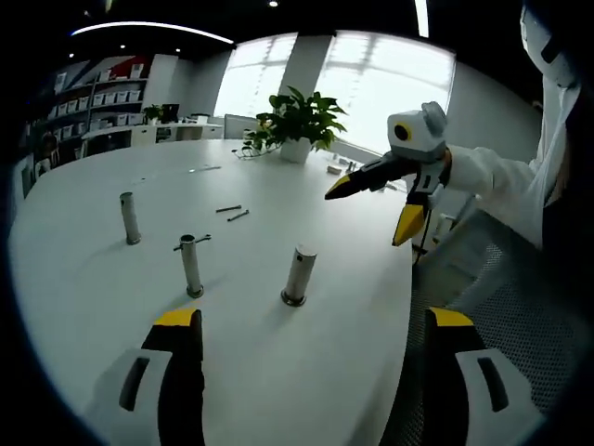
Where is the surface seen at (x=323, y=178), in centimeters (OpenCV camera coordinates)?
(5.2, -18.5, 73.5)

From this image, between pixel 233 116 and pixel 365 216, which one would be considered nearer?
pixel 365 216

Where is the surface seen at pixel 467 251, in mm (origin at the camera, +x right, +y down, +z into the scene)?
(243, 37, 230)

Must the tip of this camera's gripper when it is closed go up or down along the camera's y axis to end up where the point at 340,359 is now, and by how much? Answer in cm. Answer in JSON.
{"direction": "down", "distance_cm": 5.9}

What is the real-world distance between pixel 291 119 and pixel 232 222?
2.162 ft

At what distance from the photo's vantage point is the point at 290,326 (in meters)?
0.166

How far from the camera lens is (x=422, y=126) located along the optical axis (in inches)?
7.32

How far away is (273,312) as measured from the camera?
17.5 centimetres

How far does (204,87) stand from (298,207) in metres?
5.001

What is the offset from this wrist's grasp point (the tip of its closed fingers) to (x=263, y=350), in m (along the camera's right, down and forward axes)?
(-0.042, 0.043, 0.020)

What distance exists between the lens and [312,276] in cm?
23.8

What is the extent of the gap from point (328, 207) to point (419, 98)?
7.711ft

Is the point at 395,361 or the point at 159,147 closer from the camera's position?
the point at 395,361

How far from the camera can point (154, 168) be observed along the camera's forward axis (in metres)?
0.412

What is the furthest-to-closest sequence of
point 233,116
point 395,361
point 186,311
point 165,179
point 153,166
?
1. point 233,116
2. point 153,166
3. point 165,179
4. point 395,361
5. point 186,311

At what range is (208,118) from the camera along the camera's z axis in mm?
3357

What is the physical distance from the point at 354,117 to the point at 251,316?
2596 millimetres

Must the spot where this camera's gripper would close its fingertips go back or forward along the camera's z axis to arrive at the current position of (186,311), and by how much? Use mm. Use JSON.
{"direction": "back", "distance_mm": 30}

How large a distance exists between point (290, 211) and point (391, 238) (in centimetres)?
22.5

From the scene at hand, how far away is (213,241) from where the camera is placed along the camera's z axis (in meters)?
0.241

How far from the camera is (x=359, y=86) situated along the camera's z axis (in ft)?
6.580

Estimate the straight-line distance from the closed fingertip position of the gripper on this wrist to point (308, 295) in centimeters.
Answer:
9.5

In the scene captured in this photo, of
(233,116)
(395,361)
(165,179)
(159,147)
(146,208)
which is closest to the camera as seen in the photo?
(395,361)

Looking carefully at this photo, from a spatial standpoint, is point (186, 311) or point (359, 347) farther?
point (359, 347)

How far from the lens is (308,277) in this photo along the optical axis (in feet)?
0.592

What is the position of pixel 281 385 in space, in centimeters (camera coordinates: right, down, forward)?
(-2.1, 11.9, 11.2)
